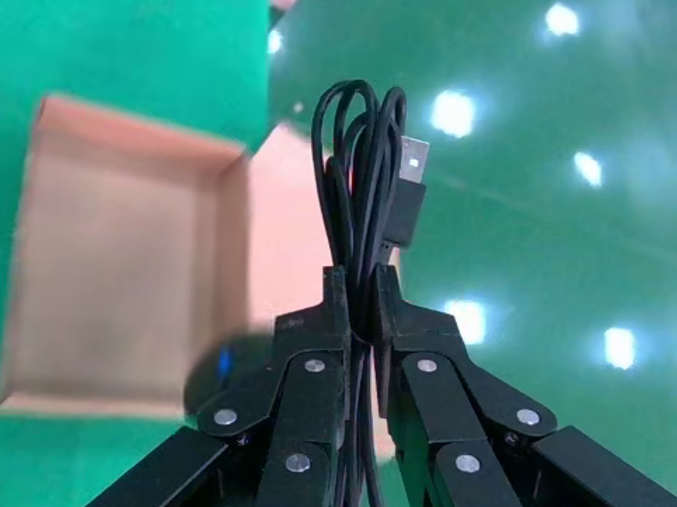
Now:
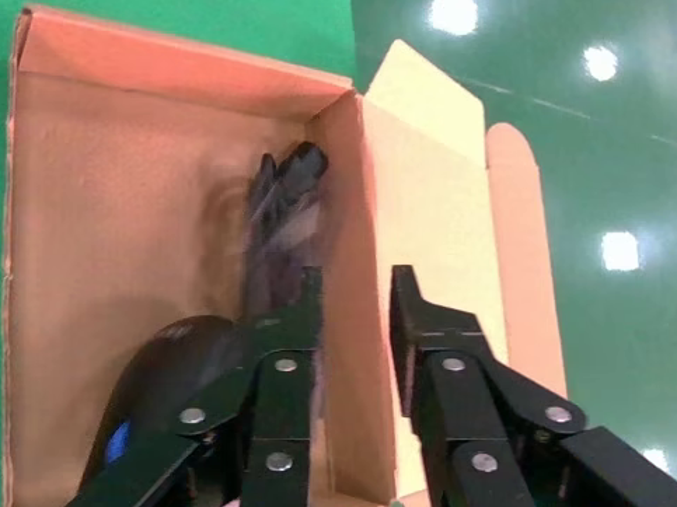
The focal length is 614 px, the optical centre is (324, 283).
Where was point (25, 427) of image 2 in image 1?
[12, 339]
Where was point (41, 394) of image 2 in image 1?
[24, 321]
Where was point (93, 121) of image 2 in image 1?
[78, 162]
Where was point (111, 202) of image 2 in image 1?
[83, 212]
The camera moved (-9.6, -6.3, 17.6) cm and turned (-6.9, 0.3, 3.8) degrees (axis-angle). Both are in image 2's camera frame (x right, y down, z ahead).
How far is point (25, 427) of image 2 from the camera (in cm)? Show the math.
Match in image 1: (12, 339)
Lens distortion: small
With the camera's turn undone = (12, 339) rotated by (6.9, -0.3, -3.8) degrees = (12, 286)
Disparity in y = 286 - 427 = -141 px
Pixels from centre = 286 - 283 = 3 px
Depth = (focal length * move down - pixels from centre * move ahead) / disparity = (614 * (-6.3) - 3 * 17.6) / (-141) = (-3868.2 - 52.8) / (-141) = -3921 / (-141) = 27.8 cm
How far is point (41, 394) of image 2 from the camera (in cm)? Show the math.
Match in image 1: (24, 321)
Lens distortion: small
With the camera's turn undone = (24, 321) rotated by (6.9, -0.3, -3.8) degrees = (21, 267)
Disparity in y = 267 - 394 = -127 px
Pixels from centre = 267 - 283 = -16 px
Depth = (focal length * move down - pixels from centre * move ahead) / disparity = (614 * (-6.3) - (-16) * 17.6) / (-127) = (-3868.2 - (-281.6)) / (-127) = -3586.6 / (-127) = 28.2 cm
